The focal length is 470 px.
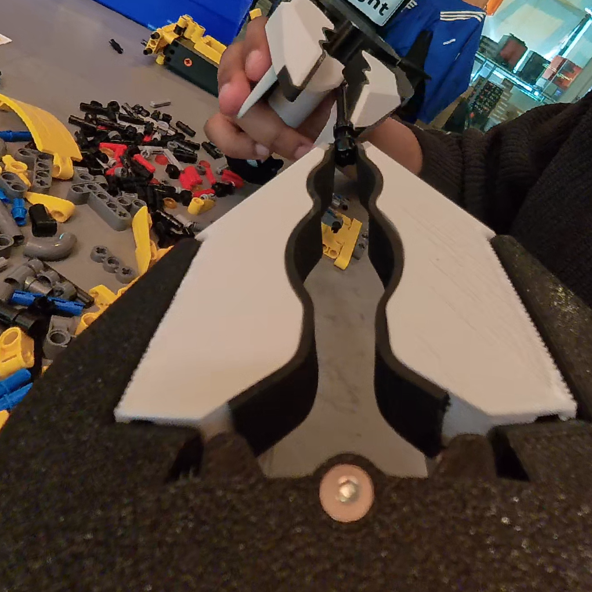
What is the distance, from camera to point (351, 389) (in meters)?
0.24

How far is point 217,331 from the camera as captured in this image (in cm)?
8.0

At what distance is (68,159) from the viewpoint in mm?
251

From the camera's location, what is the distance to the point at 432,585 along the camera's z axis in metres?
0.05

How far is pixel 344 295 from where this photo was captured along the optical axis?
0.30 m

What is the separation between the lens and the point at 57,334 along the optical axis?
0.612 feet

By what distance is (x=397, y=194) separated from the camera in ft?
0.34

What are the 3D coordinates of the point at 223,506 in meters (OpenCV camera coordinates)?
(-0.007, 0.021, 0.058)

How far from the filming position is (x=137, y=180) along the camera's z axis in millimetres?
273

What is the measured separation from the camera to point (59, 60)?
13.46 inches
